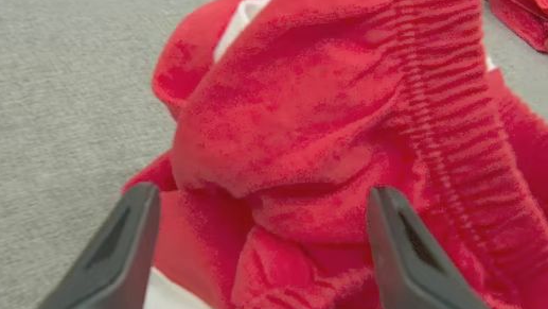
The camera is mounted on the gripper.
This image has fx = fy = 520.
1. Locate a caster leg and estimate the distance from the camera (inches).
There isn't a caster leg in this view.
